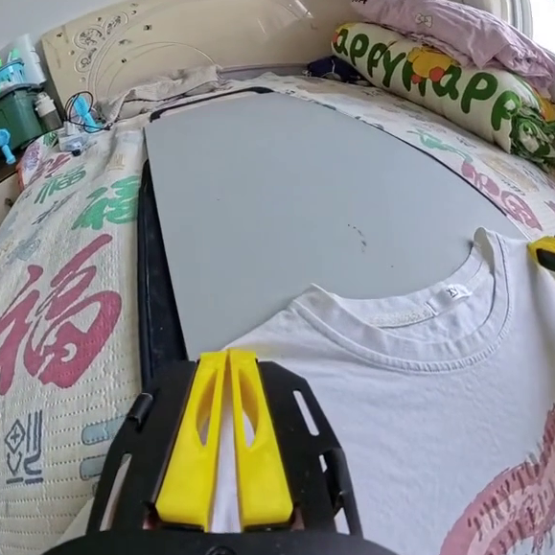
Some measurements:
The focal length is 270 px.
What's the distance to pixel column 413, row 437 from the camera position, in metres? 0.188m.
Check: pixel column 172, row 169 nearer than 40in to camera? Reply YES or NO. YES.
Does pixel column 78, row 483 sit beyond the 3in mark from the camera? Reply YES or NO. YES.
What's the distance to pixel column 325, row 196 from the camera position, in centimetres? 43.5cm.
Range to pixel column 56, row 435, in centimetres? 18.9cm.
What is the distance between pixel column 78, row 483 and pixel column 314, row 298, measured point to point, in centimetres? 31.6cm.
